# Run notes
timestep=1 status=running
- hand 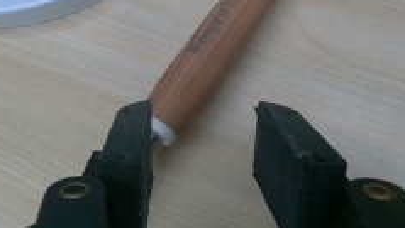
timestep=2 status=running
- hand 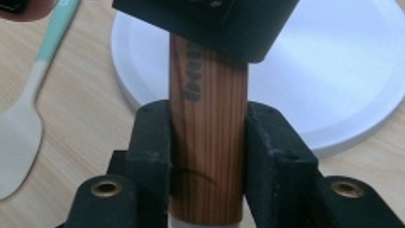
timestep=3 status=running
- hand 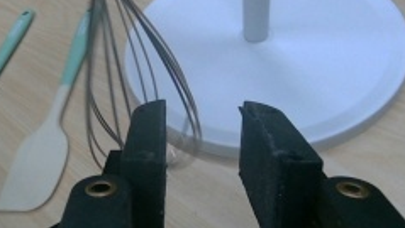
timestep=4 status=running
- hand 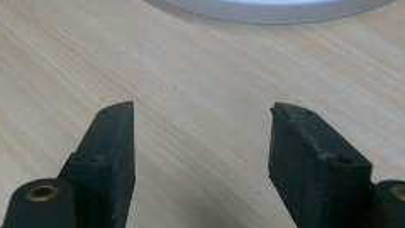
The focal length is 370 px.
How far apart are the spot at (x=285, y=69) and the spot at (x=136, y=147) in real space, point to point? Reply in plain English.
Around 70 mm, point to point.
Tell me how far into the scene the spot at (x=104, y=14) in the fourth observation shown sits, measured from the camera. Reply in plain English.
It's about 176 mm away.
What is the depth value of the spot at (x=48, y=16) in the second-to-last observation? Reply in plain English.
Close to 361 mm.
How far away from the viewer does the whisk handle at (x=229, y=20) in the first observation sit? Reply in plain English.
153 mm.
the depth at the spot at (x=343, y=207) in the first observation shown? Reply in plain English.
The camera is 73 mm from the spot at (x=343, y=207) in the first observation shown.
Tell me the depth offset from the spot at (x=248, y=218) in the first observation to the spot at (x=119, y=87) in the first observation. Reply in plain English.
Around 24 mm deeper.
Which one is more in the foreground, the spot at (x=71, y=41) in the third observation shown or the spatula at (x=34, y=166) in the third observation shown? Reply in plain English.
Closer: the spatula at (x=34, y=166) in the third observation shown
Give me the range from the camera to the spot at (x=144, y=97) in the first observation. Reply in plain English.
Estimated at 166 mm.
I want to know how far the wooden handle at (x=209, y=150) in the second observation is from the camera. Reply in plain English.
Close to 86 mm.
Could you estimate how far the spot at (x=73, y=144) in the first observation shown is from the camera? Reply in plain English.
Around 161 mm.
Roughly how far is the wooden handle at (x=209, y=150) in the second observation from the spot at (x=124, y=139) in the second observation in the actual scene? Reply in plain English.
approx 149 mm
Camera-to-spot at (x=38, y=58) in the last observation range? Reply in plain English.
166 mm from the camera.
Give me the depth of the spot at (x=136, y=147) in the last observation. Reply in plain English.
The camera is 145 mm from the spot at (x=136, y=147) in the last observation.
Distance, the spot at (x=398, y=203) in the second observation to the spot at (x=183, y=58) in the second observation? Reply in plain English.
Looks like 172 mm.
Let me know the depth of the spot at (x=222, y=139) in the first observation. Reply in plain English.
I'd estimate 156 mm.
